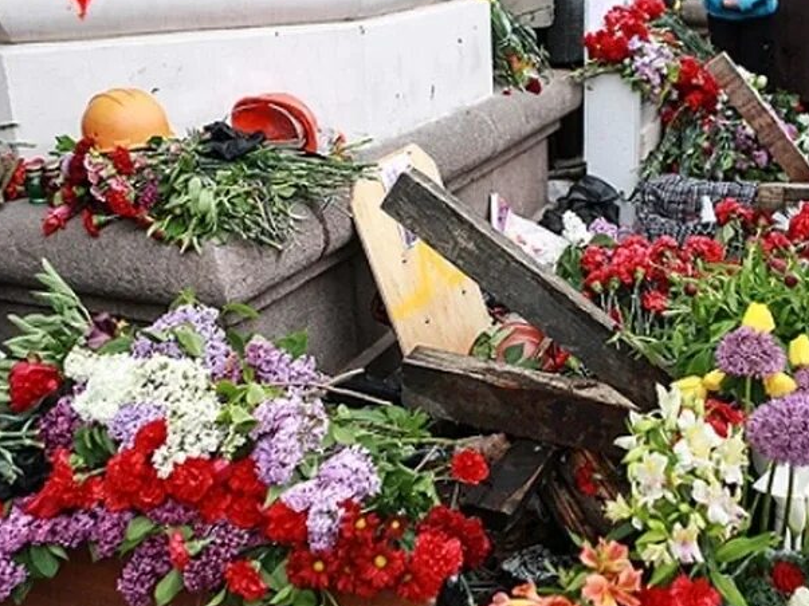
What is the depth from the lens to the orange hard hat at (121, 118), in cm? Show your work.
Edges: (80, 121), (169, 121)
Physical span parallel to the image plane ≈ 21.7 cm
Apparent span = 169 - 80 = 89 px
Focal length ≈ 990 px
Depth = focal length * physical span / apparent span = 990 * 21.7 / 89 = 241.4 cm
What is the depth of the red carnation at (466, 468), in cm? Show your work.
Edges: (449, 467), (489, 467)
Physical span parallel to the image plane ≈ 7.4 cm
Apparent span = 489 - 449 = 40 px
Depth = focal length * physical span / apparent span = 990 * 7.4 / 40 = 183.2 cm
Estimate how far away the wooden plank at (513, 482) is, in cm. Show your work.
Edges: (531, 440), (483, 512)
Physical span parallel to the image plane ≈ 17.3 cm
Apparent span = sqrt((531 - 483)^2 + (512 - 440)^2) = 87 px
Depth = focal length * physical span / apparent span = 990 * 17.3 / 87 = 196.9 cm
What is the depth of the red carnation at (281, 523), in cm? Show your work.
Edges: (260, 525), (305, 524)
Physical span parallel to the image plane ≈ 7.9 cm
Apparent span = sqrt((305 - 260)^2 + (525 - 524)^2) = 45 px
Depth = focal length * physical span / apparent span = 990 * 7.9 / 45 = 173.8 cm
